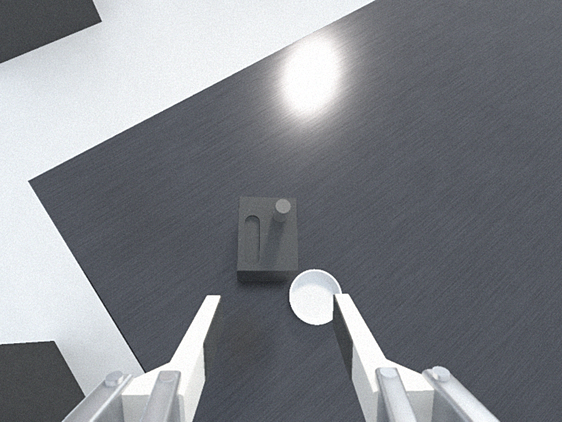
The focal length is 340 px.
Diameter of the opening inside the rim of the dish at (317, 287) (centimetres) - 5.7 centimetres
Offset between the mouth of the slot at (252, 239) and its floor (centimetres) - 0.3 centimetres
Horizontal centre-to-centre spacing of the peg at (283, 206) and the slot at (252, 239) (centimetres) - 3.7 centimetres
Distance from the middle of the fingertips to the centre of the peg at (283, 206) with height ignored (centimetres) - 10.1 centimetres
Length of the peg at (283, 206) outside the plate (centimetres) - 2.8 centimetres
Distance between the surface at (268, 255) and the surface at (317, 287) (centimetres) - 9.7 centimetres
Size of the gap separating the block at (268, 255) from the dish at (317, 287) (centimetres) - 0.4 centimetres
